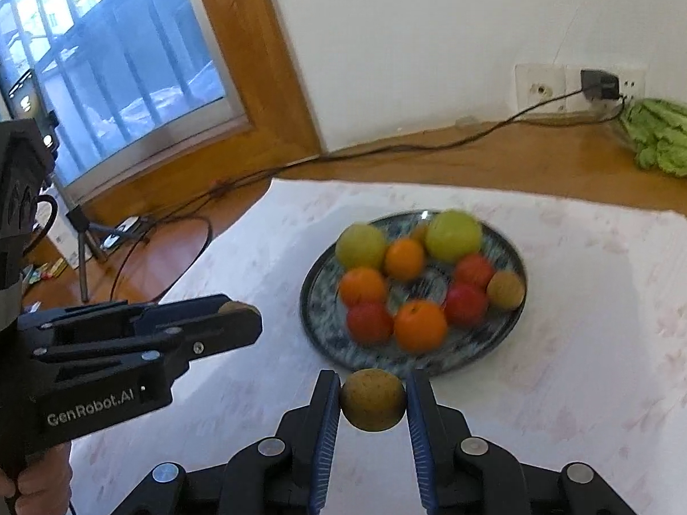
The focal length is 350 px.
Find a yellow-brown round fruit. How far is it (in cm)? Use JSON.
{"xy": [372, 401], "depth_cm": 10.9}
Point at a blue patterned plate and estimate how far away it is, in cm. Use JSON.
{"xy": [471, 343], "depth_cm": 22.6}
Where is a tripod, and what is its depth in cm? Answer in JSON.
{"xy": [83, 251], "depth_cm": 42.2}
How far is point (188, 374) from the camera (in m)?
0.268
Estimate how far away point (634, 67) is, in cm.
39.8
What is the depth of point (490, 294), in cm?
22.6
